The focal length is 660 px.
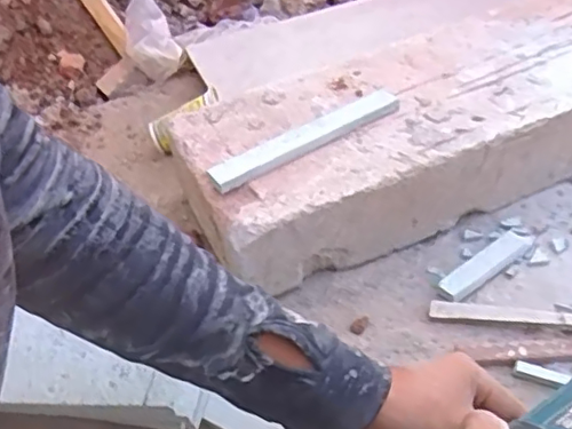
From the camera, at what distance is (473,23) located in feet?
2.495

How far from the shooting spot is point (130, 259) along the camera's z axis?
35.5cm

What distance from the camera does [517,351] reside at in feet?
1.799

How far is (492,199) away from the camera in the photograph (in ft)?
2.188

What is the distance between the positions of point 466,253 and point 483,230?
0.117 ft

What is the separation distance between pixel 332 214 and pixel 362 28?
482mm

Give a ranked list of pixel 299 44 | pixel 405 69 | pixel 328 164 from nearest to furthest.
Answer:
pixel 328 164 → pixel 405 69 → pixel 299 44

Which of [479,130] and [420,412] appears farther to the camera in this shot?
[479,130]

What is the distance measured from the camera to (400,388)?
0.398 m

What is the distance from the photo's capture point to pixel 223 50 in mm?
944

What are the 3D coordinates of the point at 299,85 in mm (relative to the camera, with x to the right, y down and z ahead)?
(14, -137, 701)

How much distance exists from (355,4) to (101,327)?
79.8 centimetres

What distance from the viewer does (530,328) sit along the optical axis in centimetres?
56.5

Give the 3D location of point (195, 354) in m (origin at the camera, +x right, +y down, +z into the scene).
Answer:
(-0.052, 0.079, 0.375)

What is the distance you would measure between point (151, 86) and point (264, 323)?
62.9 cm

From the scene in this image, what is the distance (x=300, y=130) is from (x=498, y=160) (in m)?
0.190

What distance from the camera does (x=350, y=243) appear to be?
23.99 inches

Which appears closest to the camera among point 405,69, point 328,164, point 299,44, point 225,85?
point 328,164

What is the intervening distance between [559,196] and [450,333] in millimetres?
220

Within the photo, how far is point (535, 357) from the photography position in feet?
1.783

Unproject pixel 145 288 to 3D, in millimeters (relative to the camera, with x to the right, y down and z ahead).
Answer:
(-76, 41, 359)

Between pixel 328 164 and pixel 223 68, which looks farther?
pixel 223 68

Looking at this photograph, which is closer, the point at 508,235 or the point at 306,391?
the point at 306,391
